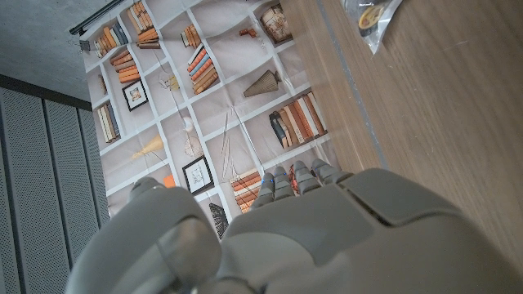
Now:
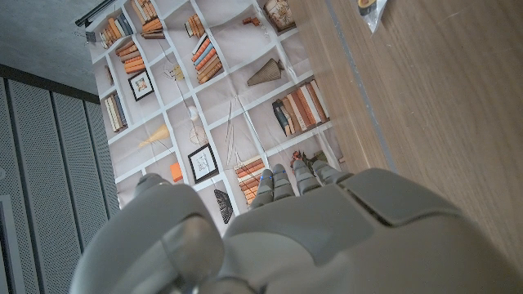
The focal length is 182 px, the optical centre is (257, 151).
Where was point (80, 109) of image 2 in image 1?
[73, 117]
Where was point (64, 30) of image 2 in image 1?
[59, 38]
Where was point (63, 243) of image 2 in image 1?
[50, 257]
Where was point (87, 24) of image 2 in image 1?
[81, 32]
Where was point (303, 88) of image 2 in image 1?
[300, 100]
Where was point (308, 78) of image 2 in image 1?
[305, 90]
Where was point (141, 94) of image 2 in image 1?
[135, 104]
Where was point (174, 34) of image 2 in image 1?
[170, 44]
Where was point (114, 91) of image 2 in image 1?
[108, 100]
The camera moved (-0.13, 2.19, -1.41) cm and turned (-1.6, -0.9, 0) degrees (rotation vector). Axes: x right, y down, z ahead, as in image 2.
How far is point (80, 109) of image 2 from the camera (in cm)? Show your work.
In image 1: (73, 117)
Lens distortion: small
Corrected for the turn = (73, 117) rotated by (1.6, 0.9, 0) degrees = (78, 112)
Shift in y = 112 - 109 = 3 px, too small to triangulate
Estimated depth ≈ 137.6 cm
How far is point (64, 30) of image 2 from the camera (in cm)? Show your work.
In image 1: (59, 38)
Lens distortion: small, but non-square pixels can throw off triangulation
Estimated depth ≈ 98.1 cm
